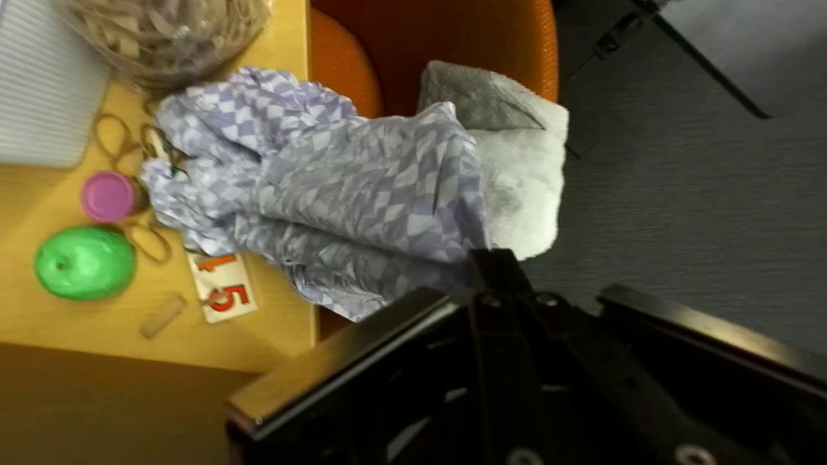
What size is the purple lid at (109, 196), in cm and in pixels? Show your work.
Real size ≈ 4.9 cm
Endpoints: (81, 196), (135, 196)
Apparent size = 135 − 81 = 54 px
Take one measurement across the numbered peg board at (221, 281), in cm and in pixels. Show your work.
Real size ≈ 5.6 cm
Endpoints: (197, 289), (247, 274)
Apparent size = √((247 − 197)² + (289 − 274)²) = 52 px
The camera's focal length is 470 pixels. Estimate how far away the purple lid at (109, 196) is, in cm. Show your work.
Depth = focal length × real size ÷ apparent size = 470 × 4.9 ÷ 54 = 42.6 cm
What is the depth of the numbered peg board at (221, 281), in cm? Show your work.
Depth = focal length × real size ÷ apparent size = 470 × 5.6 ÷ 52 = 50.6 cm
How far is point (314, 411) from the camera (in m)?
0.09
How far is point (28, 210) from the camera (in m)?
0.51
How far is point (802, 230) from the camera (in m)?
1.32
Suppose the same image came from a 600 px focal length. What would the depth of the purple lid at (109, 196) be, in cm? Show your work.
Depth = focal length × real size ÷ apparent size = 600 × 4.9 ÷ 54 = 54.4 cm
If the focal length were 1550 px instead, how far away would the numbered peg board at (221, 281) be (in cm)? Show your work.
Depth = focal length × real size ÷ apparent size = 1550 × 5.6 ÷ 52 = 166.9 cm
